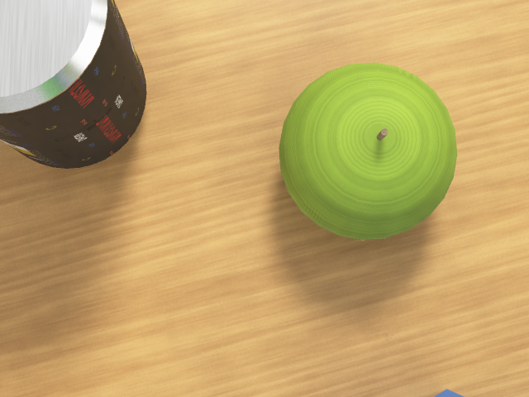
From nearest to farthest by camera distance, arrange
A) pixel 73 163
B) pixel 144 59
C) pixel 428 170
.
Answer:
1. pixel 428 170
2. pixel 73 163
3. pixel 144 59

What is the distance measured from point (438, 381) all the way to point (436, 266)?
1.91 inches

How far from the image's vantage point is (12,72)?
0.848 feet

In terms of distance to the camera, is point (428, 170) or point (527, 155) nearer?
point (428, 170)

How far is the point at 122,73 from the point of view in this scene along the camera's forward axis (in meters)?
0.310

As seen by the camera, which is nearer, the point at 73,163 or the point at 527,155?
the point at 73,163

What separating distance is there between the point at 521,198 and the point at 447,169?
2.69 inches

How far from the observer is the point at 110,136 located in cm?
34.6

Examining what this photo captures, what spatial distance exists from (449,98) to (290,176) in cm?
9.3

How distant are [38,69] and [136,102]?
9.7cm

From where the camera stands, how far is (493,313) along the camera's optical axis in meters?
0.377

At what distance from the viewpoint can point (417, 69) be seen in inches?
15.26

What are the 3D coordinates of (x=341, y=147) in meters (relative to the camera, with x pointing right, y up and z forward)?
(0.028, 0.018, 0.319)

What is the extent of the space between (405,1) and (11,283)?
211 mm

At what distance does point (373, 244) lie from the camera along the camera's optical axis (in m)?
0.379

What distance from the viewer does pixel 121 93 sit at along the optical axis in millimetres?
320

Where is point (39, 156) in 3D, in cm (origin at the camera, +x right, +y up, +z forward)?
(-8.8, 1.6, 34.4)

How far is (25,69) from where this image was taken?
0.259 m

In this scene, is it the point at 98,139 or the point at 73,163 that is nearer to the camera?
the point at 98,139

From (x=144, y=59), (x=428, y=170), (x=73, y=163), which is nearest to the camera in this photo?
(x=428, y=170)

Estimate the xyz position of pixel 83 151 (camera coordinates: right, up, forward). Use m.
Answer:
(-0.071, 0.018, 0.344)

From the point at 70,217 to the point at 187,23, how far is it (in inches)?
3.88

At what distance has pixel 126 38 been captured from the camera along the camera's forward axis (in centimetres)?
31.4
